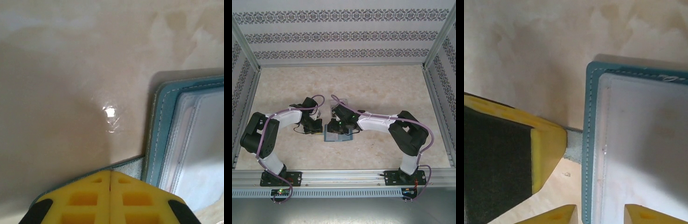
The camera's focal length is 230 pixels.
Query: Please tell me the depth of the credit cards seen at (675,143) as seen from the camera. No need to be exact.
Result: roughly 98 millimetres
Query: distance camera the card holder seen at (592,131)
No need to be exact.
Result: roughly 126 millimetres
Query: Could you tell me how far to the left or right the credit cards seen at (675,143) is from the fingers? No need to be exact.
Result: 32 millimetres right
Query: Do the fingers need to come up or go down in the wrist cam's view to aim at the card holder seen at (592,131)?
Result: up
Query: To line the tool tip up with the credit cards seen at (675,143), do you move up or down in the image?
Result: up
